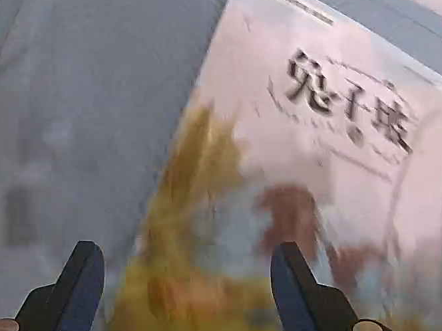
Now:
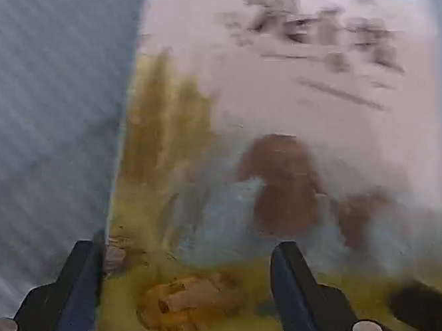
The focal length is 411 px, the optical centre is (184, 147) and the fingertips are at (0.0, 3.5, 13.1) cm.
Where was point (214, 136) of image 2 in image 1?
[240, 178]
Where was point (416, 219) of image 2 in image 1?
[409, 279]
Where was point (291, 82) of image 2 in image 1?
[311, 144]
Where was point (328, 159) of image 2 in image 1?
[333, 212]
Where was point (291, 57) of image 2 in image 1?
[314, 124]
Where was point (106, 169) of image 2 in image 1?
[147, 192]
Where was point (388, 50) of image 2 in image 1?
[399, 130]
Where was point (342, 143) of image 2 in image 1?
[347, 201]
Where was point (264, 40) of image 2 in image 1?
[293, 107]
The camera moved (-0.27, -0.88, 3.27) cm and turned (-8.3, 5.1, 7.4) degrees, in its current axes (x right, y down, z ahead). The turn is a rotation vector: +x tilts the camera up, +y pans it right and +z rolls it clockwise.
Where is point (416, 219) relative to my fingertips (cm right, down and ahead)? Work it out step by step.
Match in image 1: (409, 279)
Lens distortion: too large to triangulate
Depth ≈ 16.4 cm
Right of the camera ≈ 10.6 cm
Down from the camera ≈ 3.3 cm
From the fingertips = (right, down, depth) - fingertips = (10.6, 3.3, 16.4) - (0.0, 3.5, 13.1) = (10.6, -0.2, 3.3) cm
Between the fingers? no
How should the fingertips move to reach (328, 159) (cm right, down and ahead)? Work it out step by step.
Match in image 1: (333, 212)
Lens distortion: large, but it has little effect on this depth
Corrected for the turn = (333, 212) rotated by (8.3, -5.1, -7.4) degrees = (295, 134)
Disparity in x = 295 - 328 = -33 px
Pixels from centre = 295 - 184 = 111 px
Depth = (focal length * move right - pixels from centre * move ahead) / disparity = (411 * (-0.27) - 111 * 3.27) / (-33) = (-110.97 - 362.97) / (-33) = -473.94 / (-33) = 14.4 cm
Right of the camera ≈ 5.3 cm
Down from the camera ≈ 0.4 cm
From the fingertips = (right, down, depth) - fingertips = (5.3, 0.4, 14.4) - (0.0, 3.5, 13.1) = (5.3, -3.1, 1.3) cm
Between the fingers? no
